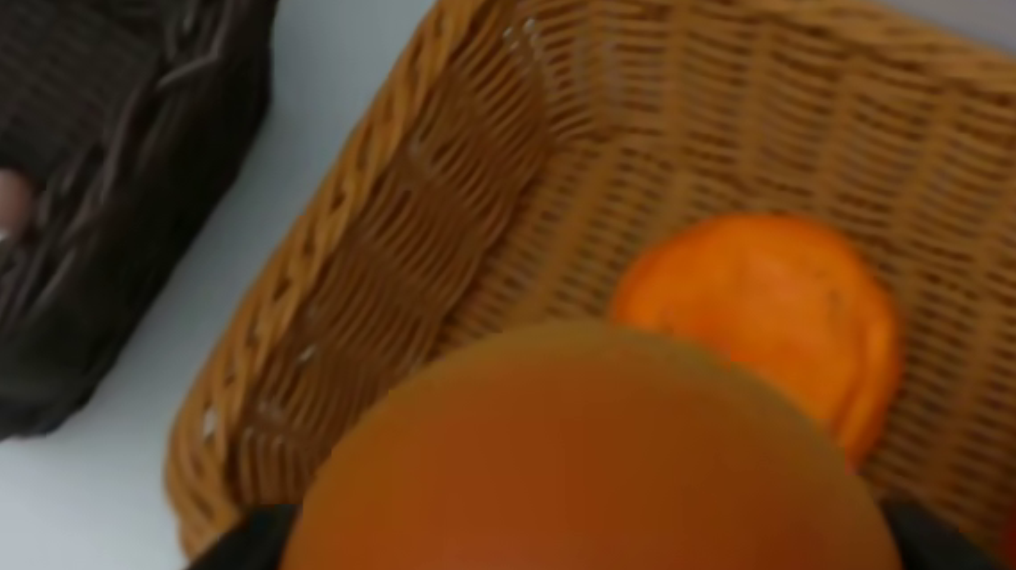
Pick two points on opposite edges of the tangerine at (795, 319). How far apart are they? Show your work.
Actual size ≈ 6.4 cm
Edge pixels: (666, 241), (897, 380)
Size in the image = √((897 − 666)² + (380 − 241)²) = 270 px
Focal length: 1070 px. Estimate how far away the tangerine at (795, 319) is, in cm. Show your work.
Depth = focal length × actual size ÷ size in the image = 1070 × 6.4 ÷ 270 = 25.4 cm
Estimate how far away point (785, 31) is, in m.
0.288
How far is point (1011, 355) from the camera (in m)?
0.310
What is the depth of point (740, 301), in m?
0.251
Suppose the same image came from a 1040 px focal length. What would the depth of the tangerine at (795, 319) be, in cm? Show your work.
Depth = focal length × actual size ÷ size in the image = 1040 × 6.4 ÷ 270 = 24.7 cm
